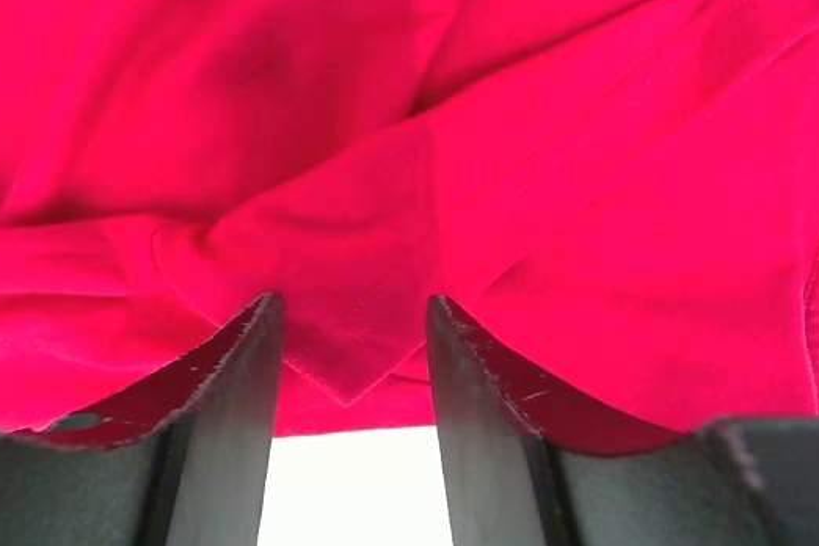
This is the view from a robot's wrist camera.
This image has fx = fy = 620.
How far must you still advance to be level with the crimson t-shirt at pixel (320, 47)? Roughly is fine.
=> 5 cm
